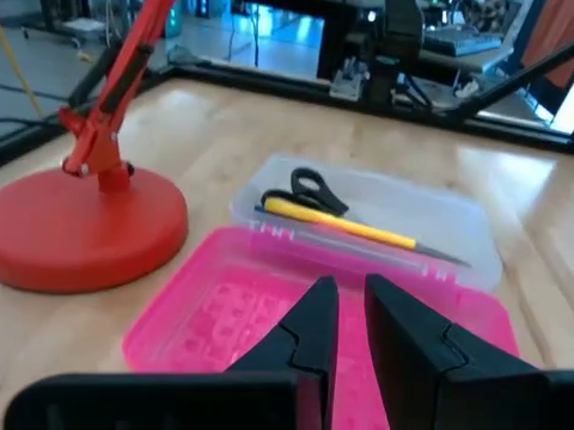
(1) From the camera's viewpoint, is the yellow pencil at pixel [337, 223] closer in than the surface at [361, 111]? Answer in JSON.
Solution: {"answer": true}
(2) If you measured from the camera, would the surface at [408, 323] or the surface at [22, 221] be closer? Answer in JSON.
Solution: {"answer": "surface at [408, 323]"}
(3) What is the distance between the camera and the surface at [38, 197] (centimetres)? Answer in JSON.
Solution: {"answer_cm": 31}
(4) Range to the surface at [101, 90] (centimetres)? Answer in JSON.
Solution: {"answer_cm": 30}
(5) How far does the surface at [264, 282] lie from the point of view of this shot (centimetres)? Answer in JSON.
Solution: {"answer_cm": 29}
